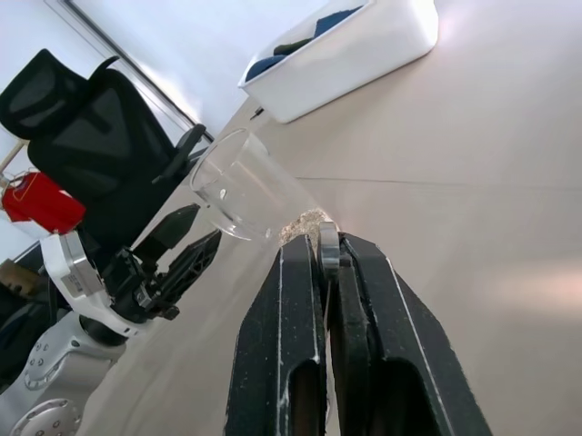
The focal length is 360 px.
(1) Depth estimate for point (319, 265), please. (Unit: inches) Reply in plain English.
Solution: The camera sees point (319, 265) at a depth of 3.1 in.
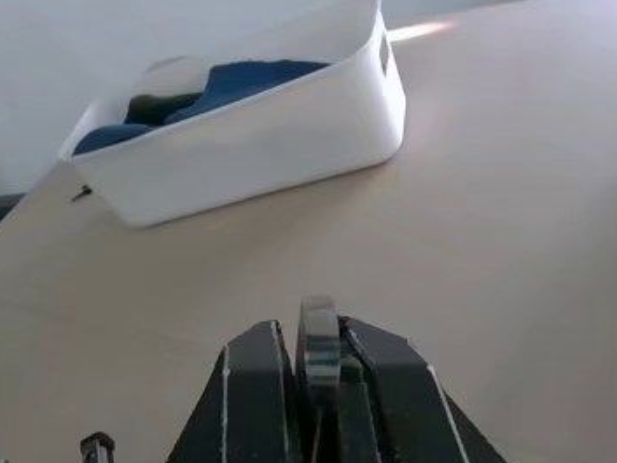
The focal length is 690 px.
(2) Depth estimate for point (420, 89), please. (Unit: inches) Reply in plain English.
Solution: The camera sees point (420, 89) at a depth of 21.4 in.
